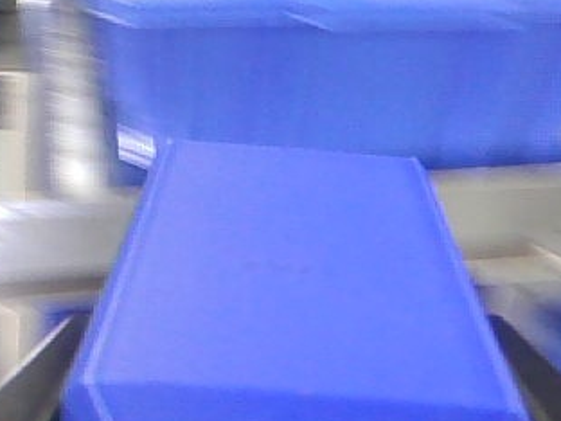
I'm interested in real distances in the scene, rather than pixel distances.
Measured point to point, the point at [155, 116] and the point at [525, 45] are 0.241 metres apart.
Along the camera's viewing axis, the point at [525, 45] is 0.565 metres out.
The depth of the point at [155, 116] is 0.563 metres.
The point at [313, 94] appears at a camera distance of 0.568 metres.
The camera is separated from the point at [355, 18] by 0.523 metres.
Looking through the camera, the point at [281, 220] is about 0.122 metres away.
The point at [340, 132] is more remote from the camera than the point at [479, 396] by 0.507 metres.
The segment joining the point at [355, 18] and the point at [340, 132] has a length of 0.096 metres.
